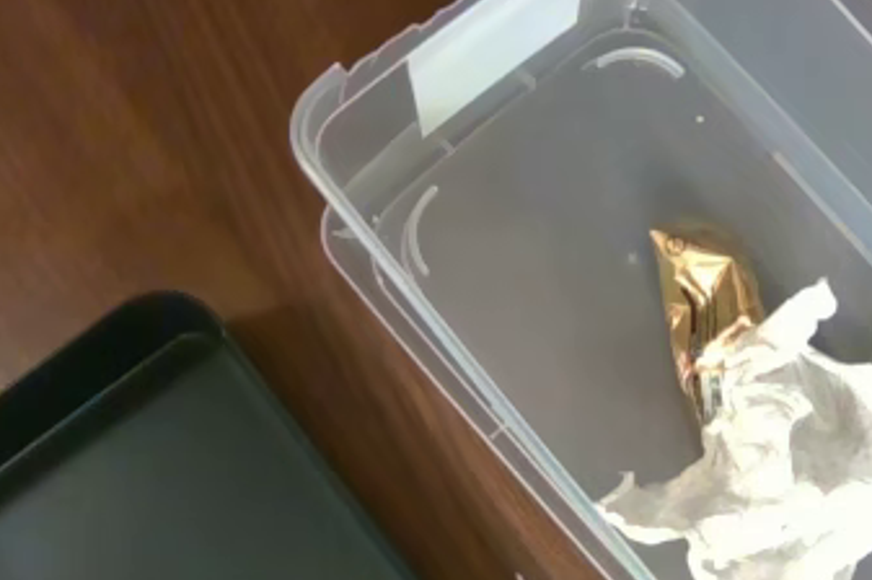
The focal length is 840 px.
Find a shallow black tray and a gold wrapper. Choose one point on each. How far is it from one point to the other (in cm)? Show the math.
Shallow black tray: at (133, 501), depth ~ 33.6 cm
Gold wrapper: at (707, 280), depth ~ 33.3 cm
Gap across the image ~ 24.6 cm
Depth gap = 33.6 - 33.3 = 0.3 cm
Straight-line distance = sqrt(gap across the image**2 + depth gap**2) = sqrt(24.6**2 + 0.3**2) = 24.6 cm
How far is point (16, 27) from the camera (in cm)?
36.2
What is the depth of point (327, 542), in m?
0.338
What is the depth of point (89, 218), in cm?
35.2
